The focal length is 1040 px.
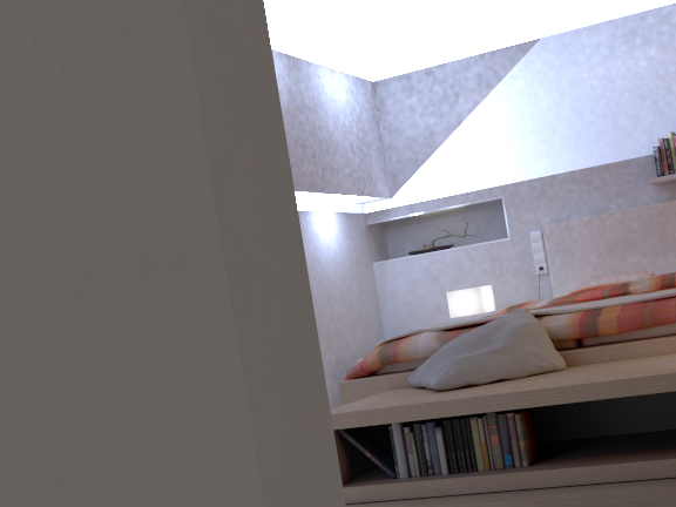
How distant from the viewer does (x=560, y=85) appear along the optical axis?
6783mm

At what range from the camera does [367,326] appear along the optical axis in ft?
23.4

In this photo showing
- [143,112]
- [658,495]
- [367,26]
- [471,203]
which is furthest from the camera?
[471,203]

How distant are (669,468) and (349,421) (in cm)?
104

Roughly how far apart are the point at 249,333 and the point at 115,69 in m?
0.39

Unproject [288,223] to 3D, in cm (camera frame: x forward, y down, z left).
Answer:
(148, -4, 7)

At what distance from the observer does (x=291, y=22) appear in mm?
6261

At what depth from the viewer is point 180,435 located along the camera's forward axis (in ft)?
4.42

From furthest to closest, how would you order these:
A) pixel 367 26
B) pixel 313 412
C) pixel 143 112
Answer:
pixel 367 26 → pixel 313 412 → pixel 143 112

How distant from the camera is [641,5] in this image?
258 inches

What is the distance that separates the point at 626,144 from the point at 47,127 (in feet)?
18.5

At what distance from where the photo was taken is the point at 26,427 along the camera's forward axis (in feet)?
4.79

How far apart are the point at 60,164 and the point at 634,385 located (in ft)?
6.79

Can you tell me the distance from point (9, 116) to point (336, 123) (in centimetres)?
531

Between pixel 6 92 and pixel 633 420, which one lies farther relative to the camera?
pixel 633 420

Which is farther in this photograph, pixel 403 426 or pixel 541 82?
pixel 541 82

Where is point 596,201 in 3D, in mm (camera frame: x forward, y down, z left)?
(6687, -339, -1677)

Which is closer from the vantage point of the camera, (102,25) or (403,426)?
(102,25)

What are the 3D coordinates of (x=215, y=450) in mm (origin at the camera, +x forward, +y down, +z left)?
(1324, 250, 156)

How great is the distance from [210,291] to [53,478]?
37 cm

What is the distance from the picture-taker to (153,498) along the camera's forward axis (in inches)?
53.9

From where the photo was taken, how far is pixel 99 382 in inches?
55.2

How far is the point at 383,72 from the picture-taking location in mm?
7338
